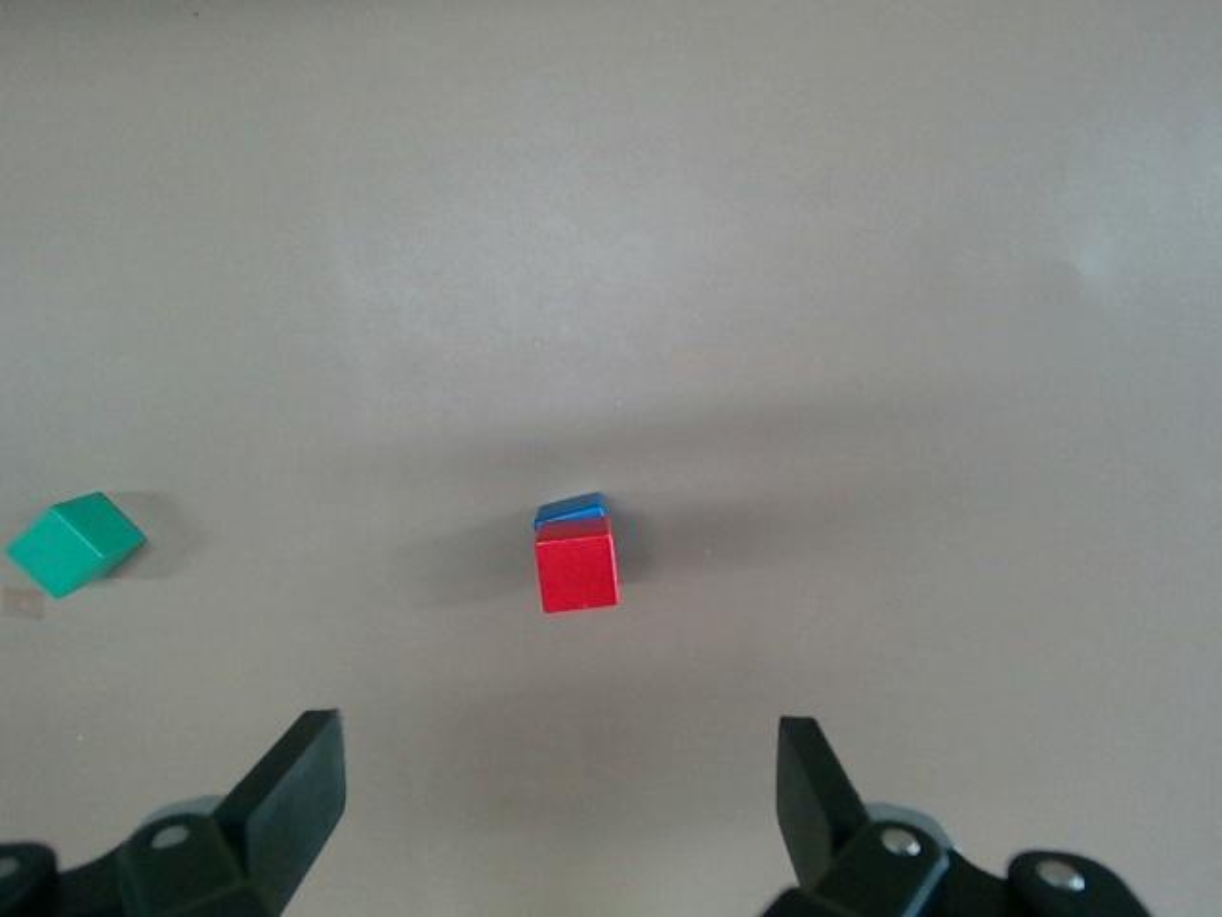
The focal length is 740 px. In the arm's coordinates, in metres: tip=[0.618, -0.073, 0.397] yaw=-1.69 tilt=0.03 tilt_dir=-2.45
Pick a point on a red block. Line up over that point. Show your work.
Red block: pixel (575, 568)
Going straight down, the gripper lands at: (584, 468)
Gap right in the image: about -0.005 m
Gap up in the image: about -0.050 m
Image right, in the arm's axes = (cos(yaw), sin(yaw)) = (cos(-1.69), sin(-1.69)) = (-0.119, -0.993)
Image up, in the arm's axes = (-sin(yaw), cos(yaw)) = (0.993, -0.119)
Move = gap right * image right + gap up * image up = -0.005 * (-0.119, -0.993) + (-0.050) * (0.993, -0.119) = (-0.049, 0.011) m
Target = tip + move = (0.618, -0.073) + (-0.049, 0.011) = (0.569, -0.062) m
Distance to move = sqrt((-0.049)^2 + 0.011^2) = 0.050 m
Lined up before the move (within 0.02 m)? 0.050 >= 0.02, so no
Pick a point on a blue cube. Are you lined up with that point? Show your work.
Blue cube: pixel (571, 511)
Going straight down, the gripper lands at: (584, 468)
Gap right in the image: about -0.008 m
Gap up in the image: about -0.024 m
Image right, in the arm's axes = (cos(yaw), sin(yaw)) = (cos(-1.69), sin(-1.69)) = (-0.119, -0.993)
Image up, in the arm's axes = (-sin(yaw), cos(yaw)) = (0.993, -0.119)
Move = gap right * image right + gap up * image up = -0.008 * (-0.119, -0.993) + (-0.024) * (0.993, -0.119) = (-0.023, 0.011) m
Target = tip + move = (0.618, -0.073) + (-0.023, 0.011) = (0.595, -0.062) m
Distance to move = sqrt((-0.023)^2 + 0.011^2) = 0.025 m
Lined up (within 0.02 m)? 0.025 >= 0.02, so no
